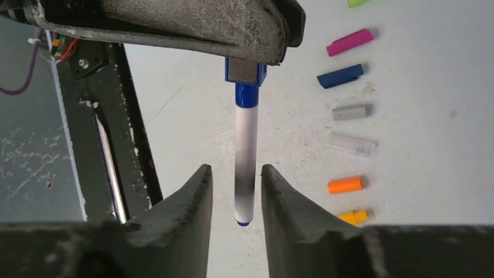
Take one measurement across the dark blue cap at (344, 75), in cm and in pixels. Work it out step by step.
Actual size ≈ 3.9 cm
Edge pixels: (320, 83), (362, 70)
Size in pixels = √((362 - 320)² + (83 - 70)²) = 44 px
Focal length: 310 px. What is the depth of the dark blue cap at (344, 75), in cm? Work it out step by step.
Depth = focal length × actual size / size in pixels = 310 × 3.9 / 44 = 27.5 cm
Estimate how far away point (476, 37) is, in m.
0.25
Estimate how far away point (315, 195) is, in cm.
30.4
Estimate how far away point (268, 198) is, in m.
0.13
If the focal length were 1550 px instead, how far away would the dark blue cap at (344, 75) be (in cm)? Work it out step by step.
Depth = focal length × actual size / size in pixels = 1550 × 3.9 / 44 = 137.4 cm
